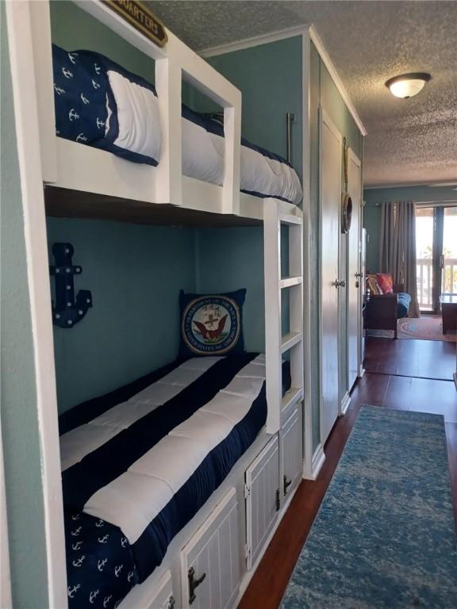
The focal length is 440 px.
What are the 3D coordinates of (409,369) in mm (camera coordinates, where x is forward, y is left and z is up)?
(4391, -1824, -658)

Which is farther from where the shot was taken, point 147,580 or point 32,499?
point 147,580

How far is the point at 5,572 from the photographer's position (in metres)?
0.68

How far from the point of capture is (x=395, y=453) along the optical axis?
2625 mm

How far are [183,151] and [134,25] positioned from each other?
1.11ft

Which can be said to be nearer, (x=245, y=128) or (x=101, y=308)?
(x=101, y=308)

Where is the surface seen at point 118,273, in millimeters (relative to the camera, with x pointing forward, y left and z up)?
(2012, 506, 141)

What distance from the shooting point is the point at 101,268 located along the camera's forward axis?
189cm

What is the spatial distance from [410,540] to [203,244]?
5.91ft

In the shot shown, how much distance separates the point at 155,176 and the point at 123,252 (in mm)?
1024

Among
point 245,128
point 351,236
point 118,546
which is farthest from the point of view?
point 351,236

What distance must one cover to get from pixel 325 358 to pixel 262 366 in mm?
682

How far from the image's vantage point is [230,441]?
147 cm

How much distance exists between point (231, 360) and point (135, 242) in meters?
0.78

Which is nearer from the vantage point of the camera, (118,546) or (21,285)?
(21,285)

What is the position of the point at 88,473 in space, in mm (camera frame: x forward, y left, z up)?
(1165, 374, -450)

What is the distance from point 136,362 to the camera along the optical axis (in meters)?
2.15

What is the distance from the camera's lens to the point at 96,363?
1.87 metres

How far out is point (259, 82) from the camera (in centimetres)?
228

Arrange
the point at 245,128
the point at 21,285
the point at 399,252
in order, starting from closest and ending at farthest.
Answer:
the point at 21,285, the point at 245,128, the point at 399,252

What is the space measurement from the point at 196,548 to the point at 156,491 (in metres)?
0.24

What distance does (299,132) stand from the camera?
2215mm

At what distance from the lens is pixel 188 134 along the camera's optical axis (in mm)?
1194
